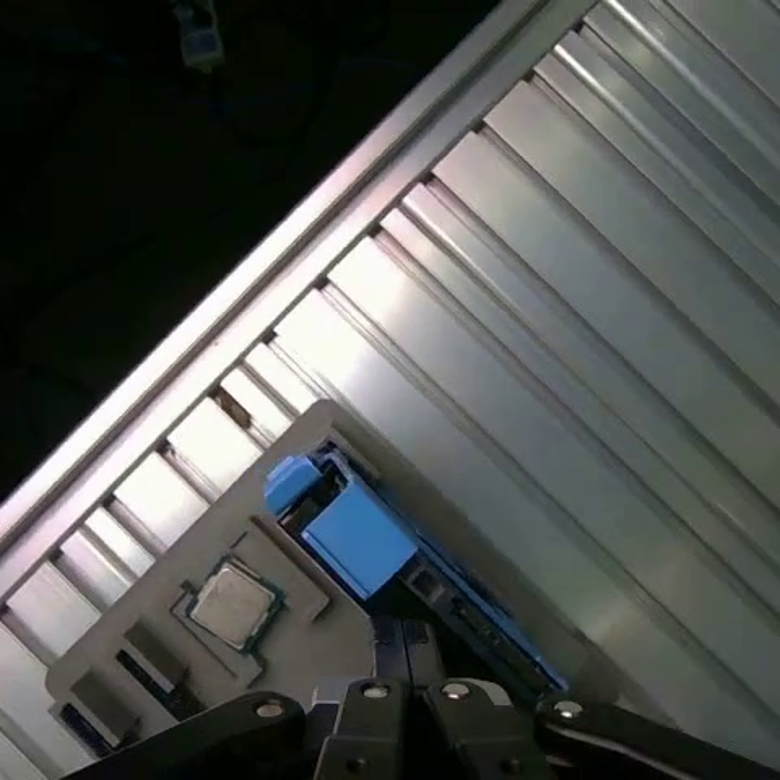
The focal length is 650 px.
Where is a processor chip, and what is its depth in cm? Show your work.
Location: (236, 605)
Edge pixels: (203, 585), (265, 626)
Size in pixels = sqrt((265 - 203)^2 + (626 - 585)^2) = 74 px
Physical size: about 3.6 cm
Depth = focal length * physical size / size in pixels = 650 * 3.6 / 74 = 31.6 cm
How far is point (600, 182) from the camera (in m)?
0.34
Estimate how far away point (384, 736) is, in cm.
9.4
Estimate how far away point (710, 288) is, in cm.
34.0
